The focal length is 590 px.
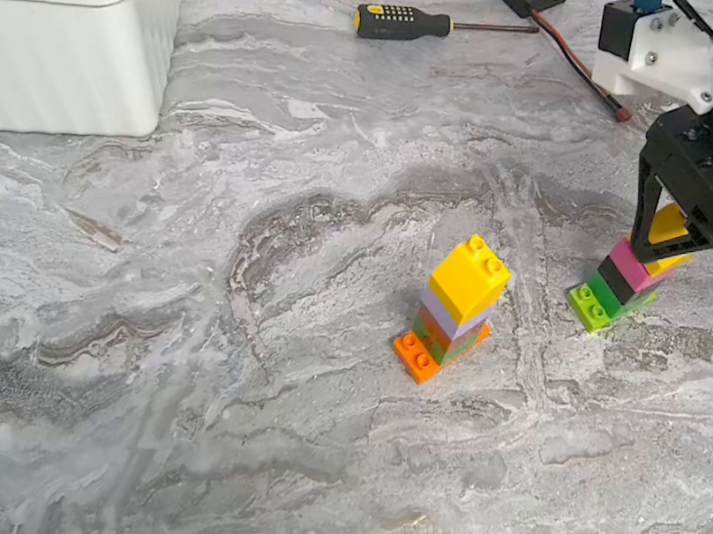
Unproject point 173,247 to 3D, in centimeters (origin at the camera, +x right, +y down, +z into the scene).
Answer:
(-12.7, -1.4, 43.3)

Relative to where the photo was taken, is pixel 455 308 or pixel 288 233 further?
pixel 288 233

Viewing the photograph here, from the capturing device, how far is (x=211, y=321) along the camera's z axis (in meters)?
0.407

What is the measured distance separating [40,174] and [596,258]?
423 mm

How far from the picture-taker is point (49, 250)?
424 millimetres

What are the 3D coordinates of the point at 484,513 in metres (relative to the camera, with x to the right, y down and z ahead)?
(0.079, 0.141, 0.356)

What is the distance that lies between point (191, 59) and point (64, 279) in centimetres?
21.4

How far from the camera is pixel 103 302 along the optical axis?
1.341ft

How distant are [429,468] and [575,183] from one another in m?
0.264

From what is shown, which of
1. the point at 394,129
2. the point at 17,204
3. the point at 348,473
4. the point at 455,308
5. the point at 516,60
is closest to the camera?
the point at 455,308

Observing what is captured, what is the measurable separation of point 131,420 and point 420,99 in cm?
33.5

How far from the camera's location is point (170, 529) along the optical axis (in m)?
0.344

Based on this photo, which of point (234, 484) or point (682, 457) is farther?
point (682, 457)

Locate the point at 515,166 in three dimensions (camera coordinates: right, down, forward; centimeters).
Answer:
(13.7, -8.1, 49.4)

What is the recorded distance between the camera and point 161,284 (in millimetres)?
418

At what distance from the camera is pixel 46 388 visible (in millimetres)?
379

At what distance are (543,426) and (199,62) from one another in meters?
0.395

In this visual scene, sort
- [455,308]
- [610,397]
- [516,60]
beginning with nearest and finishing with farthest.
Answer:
1. [455,308]
2. [610,397]
3. [516,60]

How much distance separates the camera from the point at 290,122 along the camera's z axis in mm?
500

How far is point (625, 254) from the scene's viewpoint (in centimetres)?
38.5

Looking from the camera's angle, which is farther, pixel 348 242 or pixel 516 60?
pixel 516 60

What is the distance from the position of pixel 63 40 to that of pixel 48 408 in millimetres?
215

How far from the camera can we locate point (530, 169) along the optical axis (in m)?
0.494
